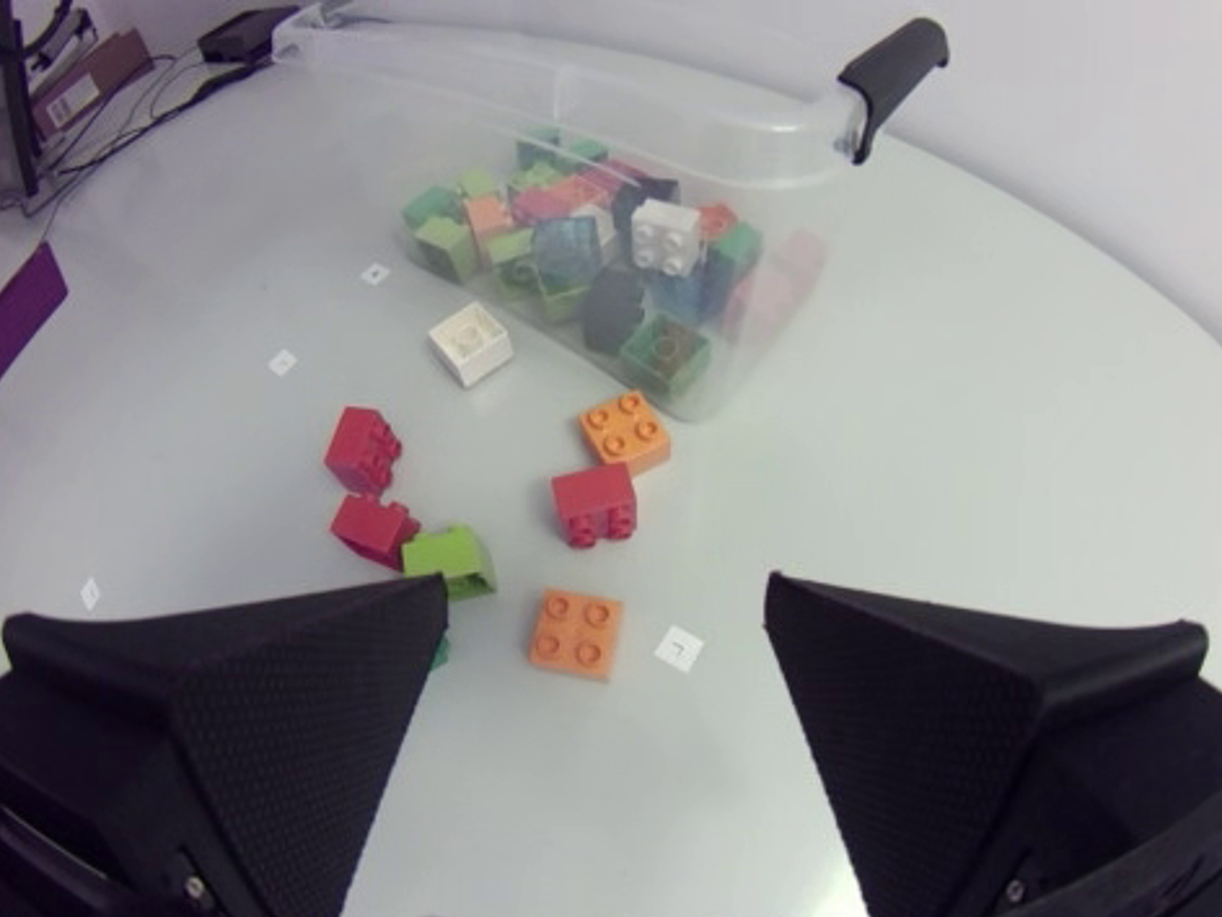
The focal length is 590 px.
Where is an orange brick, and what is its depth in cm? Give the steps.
Position in the image: (573, 635)
Endpoints: (535, 627), (617, 642)
Apparent span = sqrt((617 - 535)**2 + (642 - 627)**2) = 83 px
True span ~ 3.2 cm
Distance = focal length * true span / apparent span = 590 * 3.2 / 83 = 22.7 cm
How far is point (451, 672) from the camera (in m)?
0.23
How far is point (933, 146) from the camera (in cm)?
42.5
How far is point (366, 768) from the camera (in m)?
0.07
